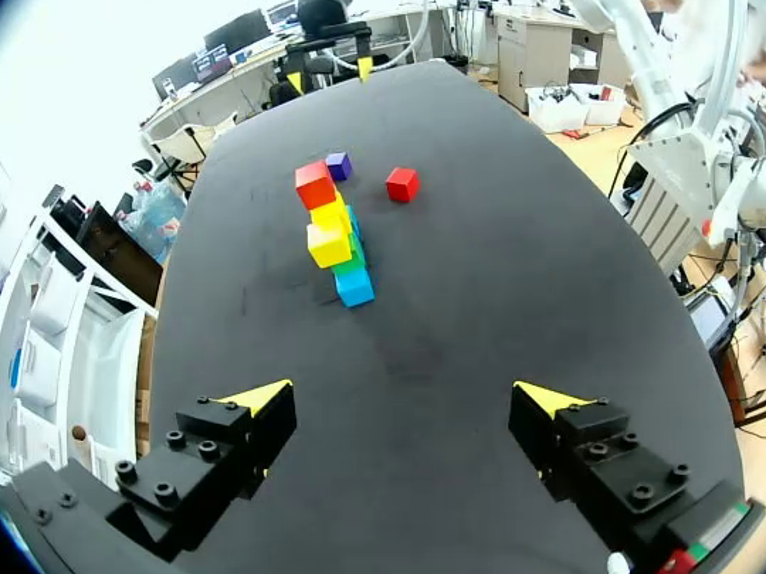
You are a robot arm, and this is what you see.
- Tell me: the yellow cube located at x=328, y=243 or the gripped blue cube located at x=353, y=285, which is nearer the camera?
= yellow cube
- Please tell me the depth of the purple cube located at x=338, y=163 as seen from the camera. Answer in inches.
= 15.9
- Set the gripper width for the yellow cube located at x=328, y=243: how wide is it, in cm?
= 3.5
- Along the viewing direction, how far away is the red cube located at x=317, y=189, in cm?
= 25.0
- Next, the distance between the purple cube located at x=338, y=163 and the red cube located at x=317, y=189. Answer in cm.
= 17.8
